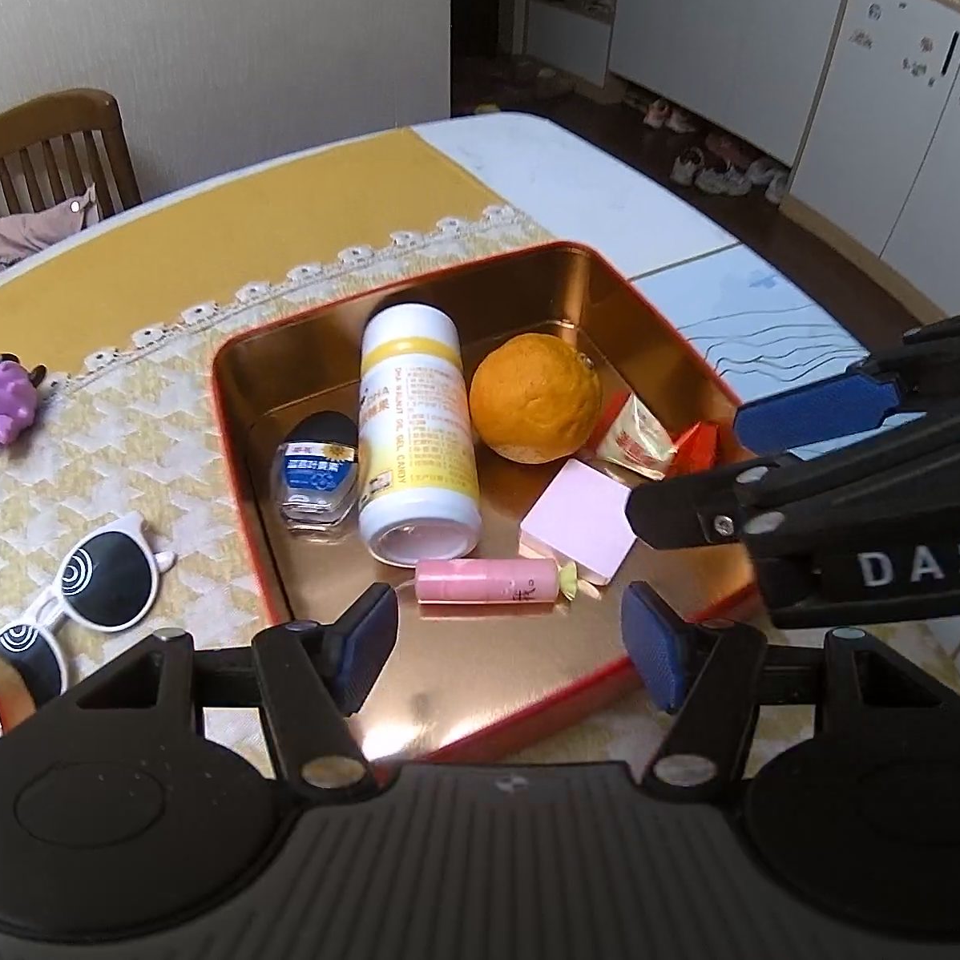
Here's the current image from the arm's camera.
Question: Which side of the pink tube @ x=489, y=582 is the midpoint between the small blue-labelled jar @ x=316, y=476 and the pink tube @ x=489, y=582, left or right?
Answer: left

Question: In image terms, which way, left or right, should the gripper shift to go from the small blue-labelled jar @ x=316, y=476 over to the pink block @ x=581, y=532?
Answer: right

